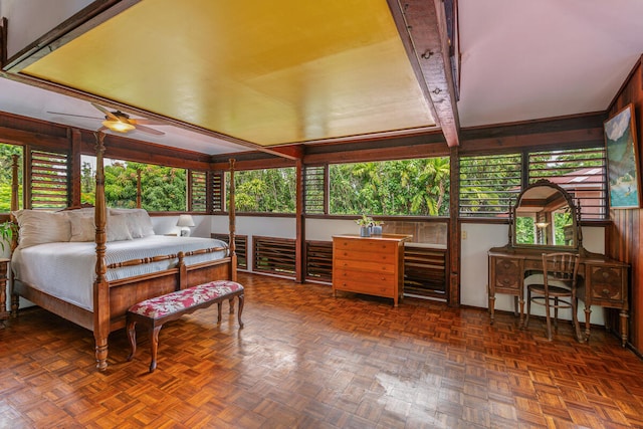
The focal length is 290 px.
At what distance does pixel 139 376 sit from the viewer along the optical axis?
222 cm

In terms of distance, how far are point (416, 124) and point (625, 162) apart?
1.88 metres

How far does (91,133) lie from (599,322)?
22.0ft

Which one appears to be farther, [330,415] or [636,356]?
[636,356]

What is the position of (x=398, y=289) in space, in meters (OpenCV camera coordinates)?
(1.00, 0.98, 3.83)

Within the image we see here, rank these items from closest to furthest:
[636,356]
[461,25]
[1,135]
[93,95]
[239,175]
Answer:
[461,25] < [93,95] < [636,356] < [1,135] < [239,175]

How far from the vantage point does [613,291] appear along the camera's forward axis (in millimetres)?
2732

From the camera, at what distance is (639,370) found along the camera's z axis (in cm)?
234

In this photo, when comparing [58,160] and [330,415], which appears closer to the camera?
[330,415]

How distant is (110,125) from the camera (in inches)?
112

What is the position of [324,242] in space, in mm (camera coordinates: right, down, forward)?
(42, 469, 4906)

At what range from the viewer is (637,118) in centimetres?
251

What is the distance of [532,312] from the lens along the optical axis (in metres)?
3.52

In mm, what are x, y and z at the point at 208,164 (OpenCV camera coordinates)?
(-2321, -1032, 6043)

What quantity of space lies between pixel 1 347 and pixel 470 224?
5.07 m

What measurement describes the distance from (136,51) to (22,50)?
508 millimetres

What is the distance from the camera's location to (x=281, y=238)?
5.34 m

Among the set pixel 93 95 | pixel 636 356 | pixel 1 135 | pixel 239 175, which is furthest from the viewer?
pixel 239 175

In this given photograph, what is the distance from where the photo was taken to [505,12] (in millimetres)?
1657

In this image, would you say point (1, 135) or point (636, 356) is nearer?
point (636, 356)

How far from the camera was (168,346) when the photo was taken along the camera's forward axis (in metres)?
2.70

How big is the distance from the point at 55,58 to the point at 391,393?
9.37ft

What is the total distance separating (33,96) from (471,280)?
17.4ft
